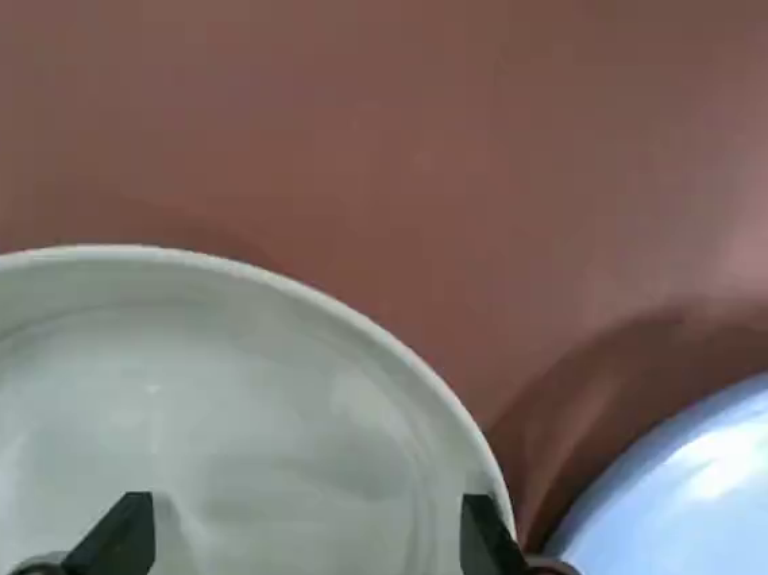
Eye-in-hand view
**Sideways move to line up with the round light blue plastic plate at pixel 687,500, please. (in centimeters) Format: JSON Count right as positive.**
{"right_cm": 11.9}

